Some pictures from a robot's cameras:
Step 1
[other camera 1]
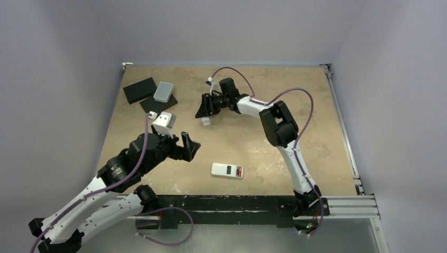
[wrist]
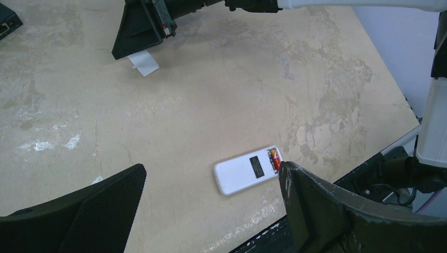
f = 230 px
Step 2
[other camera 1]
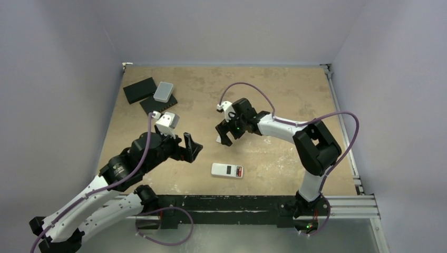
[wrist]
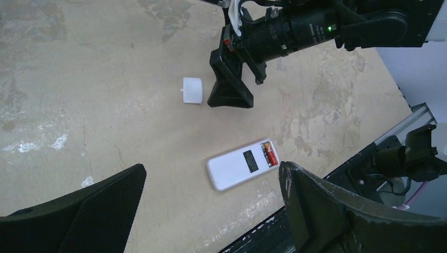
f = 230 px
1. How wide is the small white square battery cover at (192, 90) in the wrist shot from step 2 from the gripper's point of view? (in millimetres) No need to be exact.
40 mm
